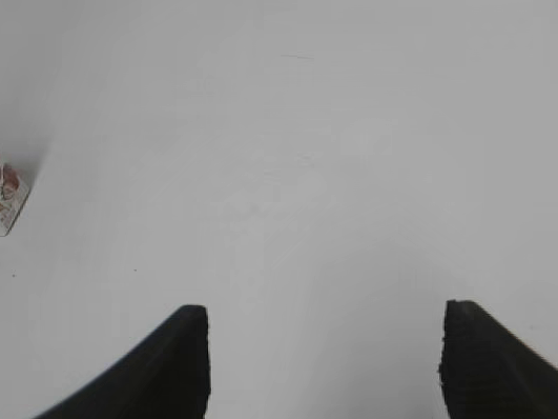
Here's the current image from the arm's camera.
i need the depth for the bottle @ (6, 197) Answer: 0.422 m.
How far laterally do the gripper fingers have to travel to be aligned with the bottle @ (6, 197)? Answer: Left: 0.255 m.
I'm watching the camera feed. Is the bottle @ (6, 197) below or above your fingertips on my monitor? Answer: Above.
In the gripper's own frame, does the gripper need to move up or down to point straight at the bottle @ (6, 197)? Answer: Down.
